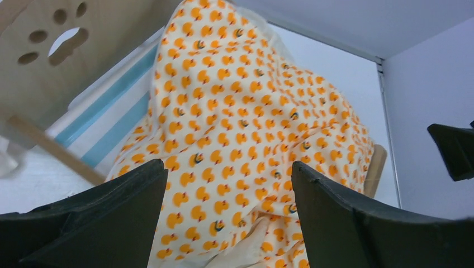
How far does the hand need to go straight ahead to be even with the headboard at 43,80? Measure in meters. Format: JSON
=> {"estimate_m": 0.118}
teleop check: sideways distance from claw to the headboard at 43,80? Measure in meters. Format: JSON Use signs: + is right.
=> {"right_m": -0.195}
